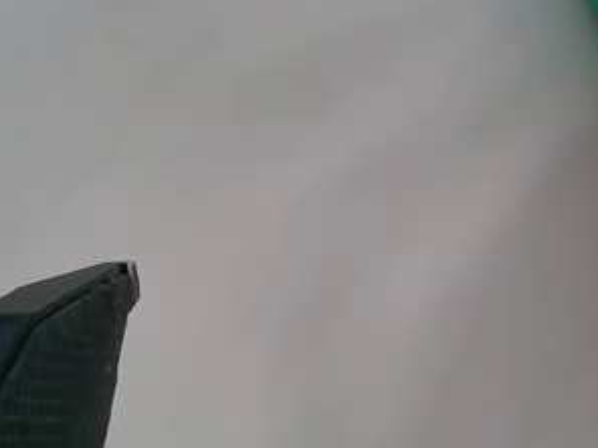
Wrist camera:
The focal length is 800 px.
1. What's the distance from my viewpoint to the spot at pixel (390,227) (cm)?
roughly 22.2cm
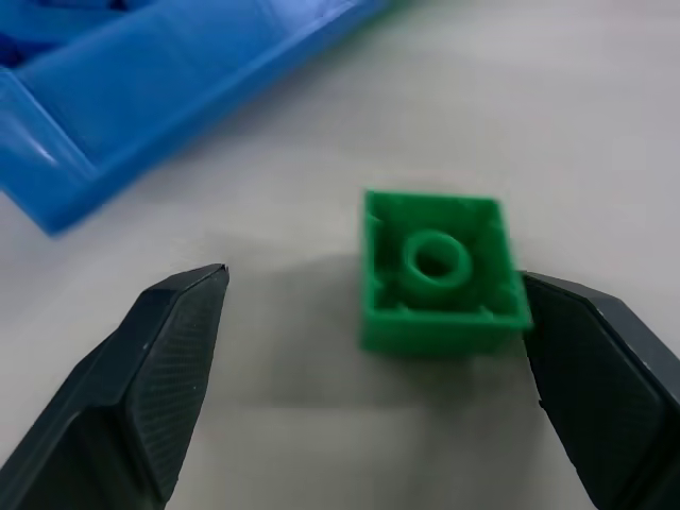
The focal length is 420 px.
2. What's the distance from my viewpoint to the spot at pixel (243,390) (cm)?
roughly 9.3cm
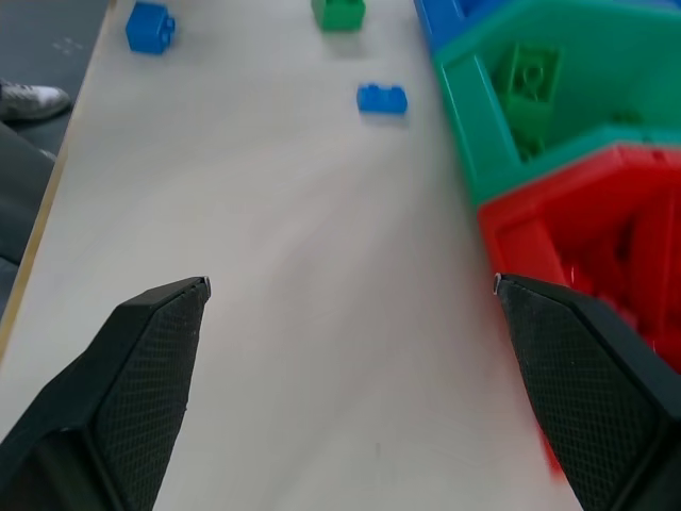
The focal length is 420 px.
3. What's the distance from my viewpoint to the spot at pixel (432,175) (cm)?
roughly 25.7cm
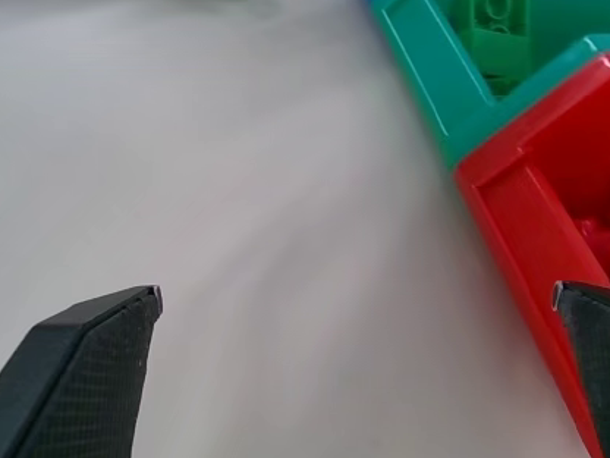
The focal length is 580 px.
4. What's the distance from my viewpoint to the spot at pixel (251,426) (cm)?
roughly 17.9cm
